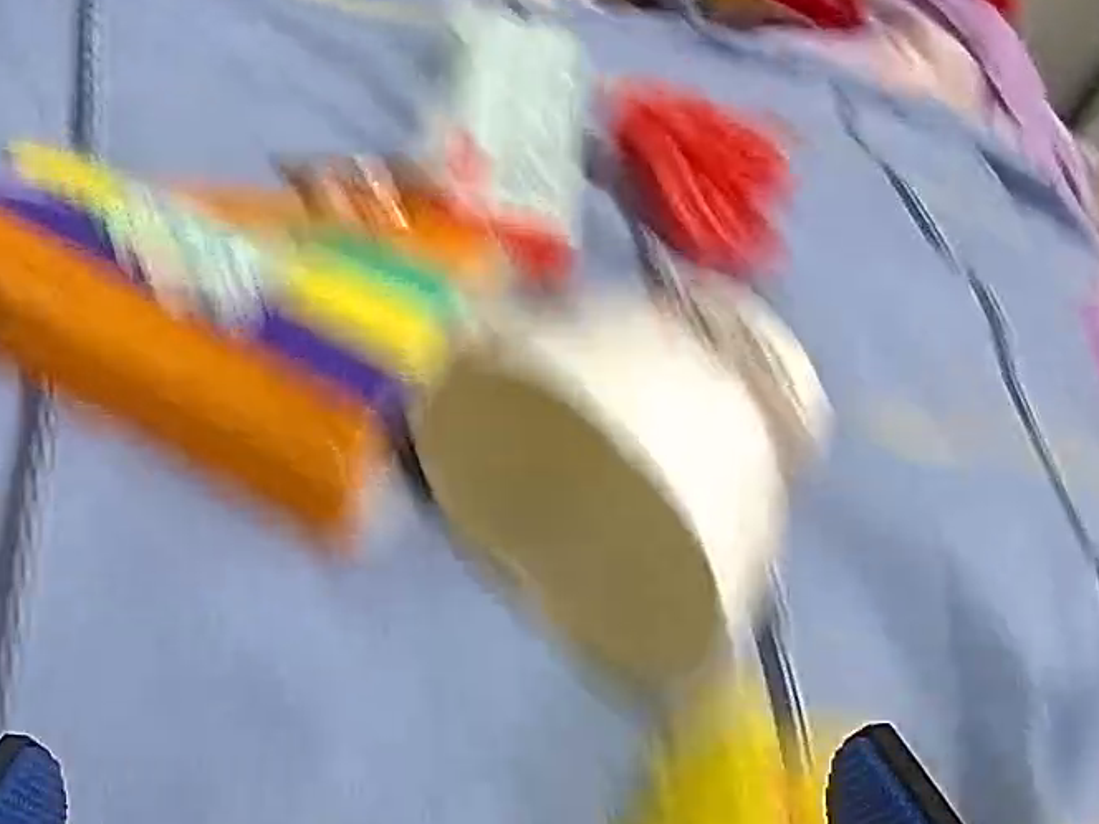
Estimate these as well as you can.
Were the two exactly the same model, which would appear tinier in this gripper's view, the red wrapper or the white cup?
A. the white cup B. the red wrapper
B
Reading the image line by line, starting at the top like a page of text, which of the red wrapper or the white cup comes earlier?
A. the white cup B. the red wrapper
B
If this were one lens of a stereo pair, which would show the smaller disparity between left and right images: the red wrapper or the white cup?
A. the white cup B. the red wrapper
B
